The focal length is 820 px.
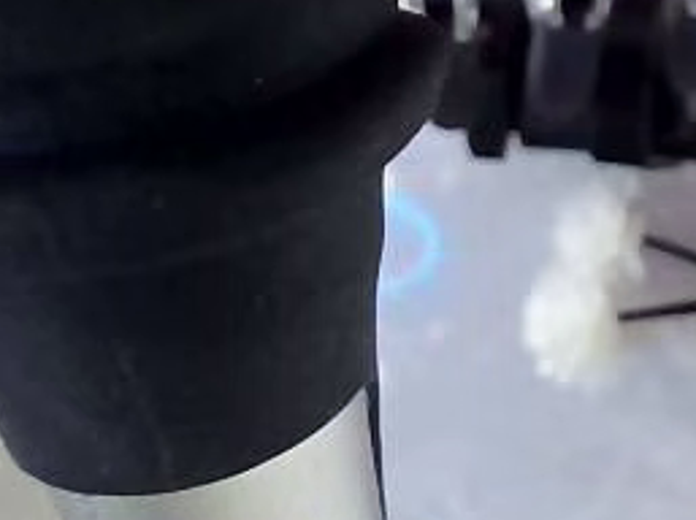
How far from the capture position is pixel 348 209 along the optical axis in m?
0.07

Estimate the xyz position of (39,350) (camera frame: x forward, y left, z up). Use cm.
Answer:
(6.6, 2.2, -0.6)

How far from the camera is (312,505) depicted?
0.07 meters

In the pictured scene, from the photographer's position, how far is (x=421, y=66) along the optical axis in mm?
66

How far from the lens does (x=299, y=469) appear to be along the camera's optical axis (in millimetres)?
71

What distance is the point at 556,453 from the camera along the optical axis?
1.116 ft

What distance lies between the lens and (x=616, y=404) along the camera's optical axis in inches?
12.80

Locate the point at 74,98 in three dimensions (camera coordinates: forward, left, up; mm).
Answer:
(55, 17, 10)

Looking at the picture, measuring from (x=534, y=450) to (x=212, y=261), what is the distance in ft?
1.01

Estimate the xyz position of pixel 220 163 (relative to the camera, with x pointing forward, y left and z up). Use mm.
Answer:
(56, 8, 6)

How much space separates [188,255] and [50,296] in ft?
0.03

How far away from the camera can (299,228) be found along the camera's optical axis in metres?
0.06

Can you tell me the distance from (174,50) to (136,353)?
2.2cm

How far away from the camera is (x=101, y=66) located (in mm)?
53

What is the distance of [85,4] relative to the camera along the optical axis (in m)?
0.05
